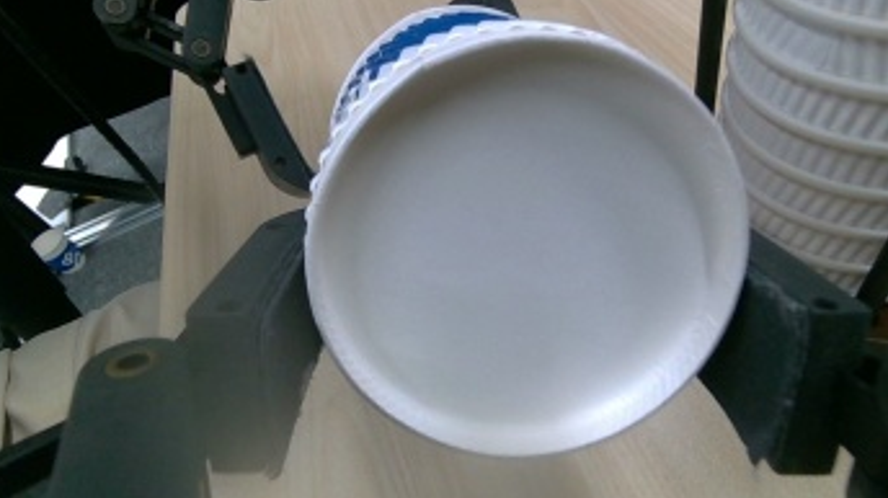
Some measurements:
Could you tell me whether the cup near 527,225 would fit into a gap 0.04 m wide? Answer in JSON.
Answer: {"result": false}
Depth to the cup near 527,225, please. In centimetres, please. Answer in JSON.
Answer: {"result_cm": 7.2}
